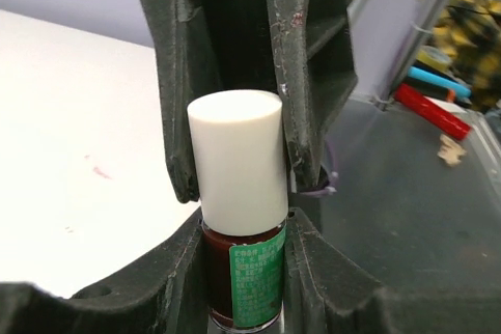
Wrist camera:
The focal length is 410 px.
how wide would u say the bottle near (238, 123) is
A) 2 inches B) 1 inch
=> B
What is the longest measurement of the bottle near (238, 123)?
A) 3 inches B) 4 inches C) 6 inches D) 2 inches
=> A
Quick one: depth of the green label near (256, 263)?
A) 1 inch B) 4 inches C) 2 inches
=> B
